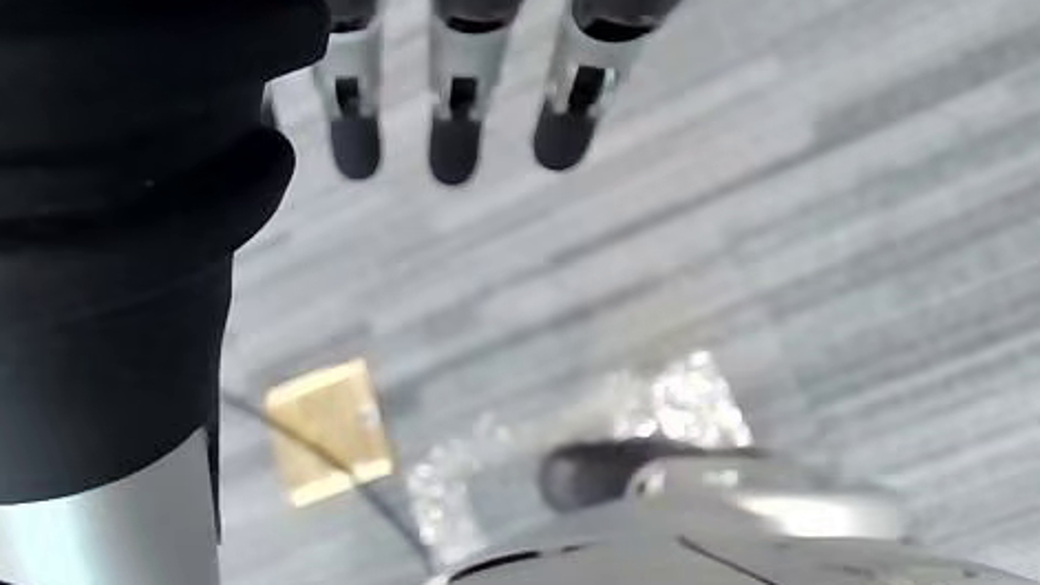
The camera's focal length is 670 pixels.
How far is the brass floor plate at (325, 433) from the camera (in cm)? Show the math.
Actual size ≈ 11.5 cm
Endpoints: (275, 447), (381, 418)
Apparent size = √((381 − 275)² + (447 − 418)²) = 110 px
Distance from the camera = focal length × actual size / apparent size = 670 × 11.5 / 110 = 70.0 cm
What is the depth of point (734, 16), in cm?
62.5
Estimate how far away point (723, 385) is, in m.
0.59
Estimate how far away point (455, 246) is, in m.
0.65
